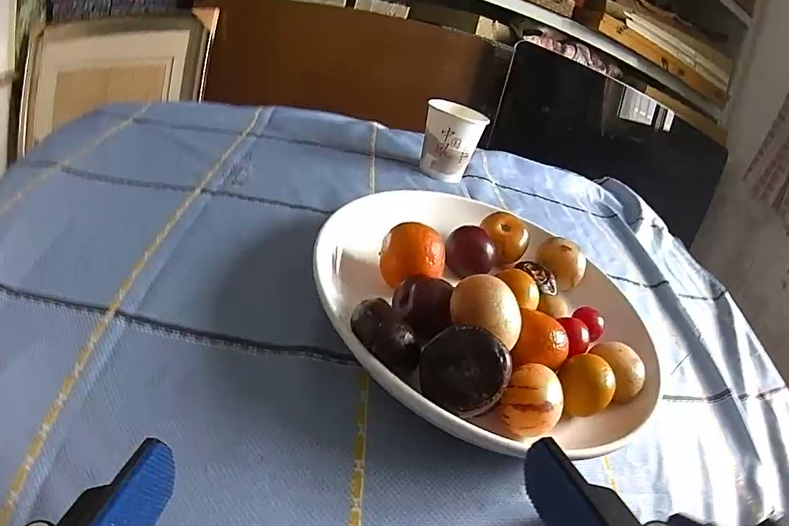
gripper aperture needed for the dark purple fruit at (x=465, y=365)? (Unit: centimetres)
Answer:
Roughly 4.1 centimeters.
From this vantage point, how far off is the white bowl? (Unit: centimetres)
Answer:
Roughly 29.0 centimeters.
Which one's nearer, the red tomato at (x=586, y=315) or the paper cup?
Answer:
The red tomato.
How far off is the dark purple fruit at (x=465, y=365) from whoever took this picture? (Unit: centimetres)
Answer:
Roughly 18.5 centimeters.
